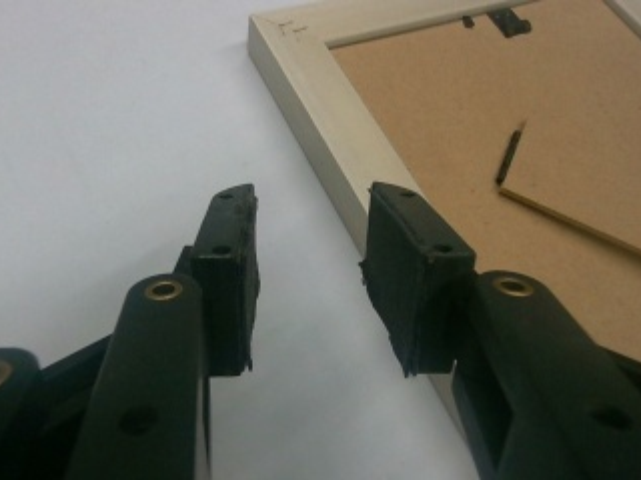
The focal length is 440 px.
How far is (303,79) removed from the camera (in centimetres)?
17.4

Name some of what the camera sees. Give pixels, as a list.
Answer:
- small dark hanger [501, 19]

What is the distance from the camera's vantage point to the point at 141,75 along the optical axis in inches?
6.87

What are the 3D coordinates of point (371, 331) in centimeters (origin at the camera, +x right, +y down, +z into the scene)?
(1.7, 3.0, 14.7)

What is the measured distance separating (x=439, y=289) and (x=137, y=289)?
0.055m

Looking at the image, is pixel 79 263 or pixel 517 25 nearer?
pixel 79 263

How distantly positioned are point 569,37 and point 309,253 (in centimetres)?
18.5

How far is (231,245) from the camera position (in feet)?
0.276

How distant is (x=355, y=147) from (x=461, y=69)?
7.9cm

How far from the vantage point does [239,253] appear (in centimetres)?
8.2

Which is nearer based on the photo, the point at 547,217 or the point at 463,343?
the point at 463,343

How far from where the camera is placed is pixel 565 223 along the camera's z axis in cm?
18.1

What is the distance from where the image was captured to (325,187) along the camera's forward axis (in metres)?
0.167

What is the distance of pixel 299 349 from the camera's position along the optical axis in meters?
0.138

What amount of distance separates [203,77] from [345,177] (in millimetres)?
79

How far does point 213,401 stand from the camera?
4.95 inches

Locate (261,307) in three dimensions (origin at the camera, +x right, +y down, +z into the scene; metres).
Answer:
(-0.020, 0.022, 0.142)

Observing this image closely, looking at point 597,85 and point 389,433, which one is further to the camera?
point 597,85
